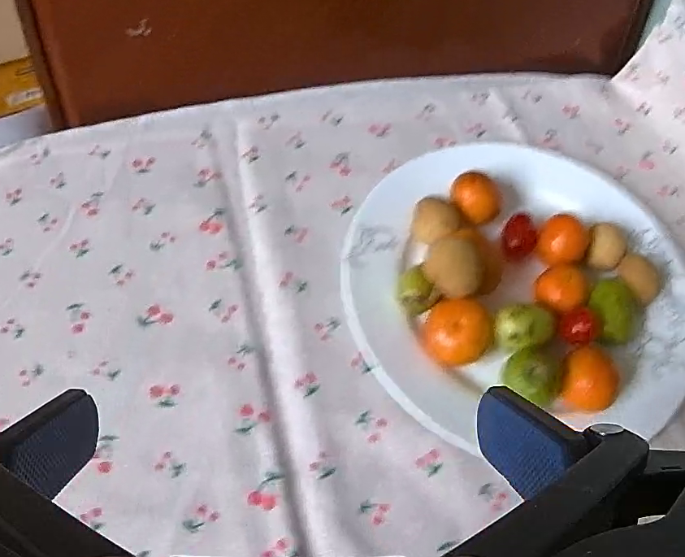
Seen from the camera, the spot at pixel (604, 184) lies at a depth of three hundred fifty-five millimetres.
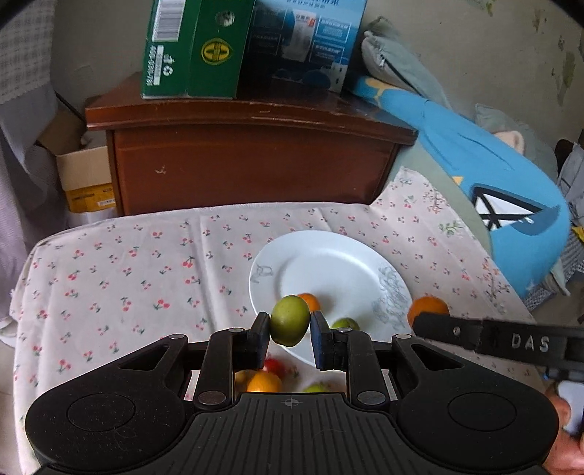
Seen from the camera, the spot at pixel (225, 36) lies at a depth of two hundred eighteen millimetres.
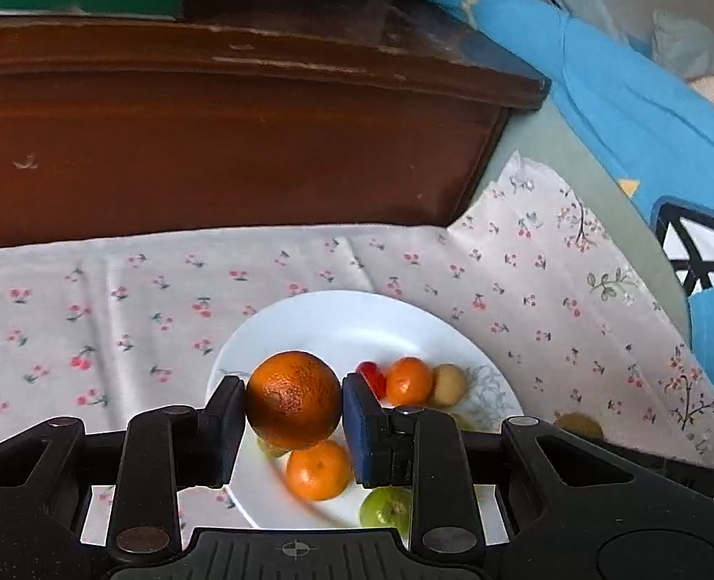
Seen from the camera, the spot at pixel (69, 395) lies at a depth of two hundred fifty-four millimetres.
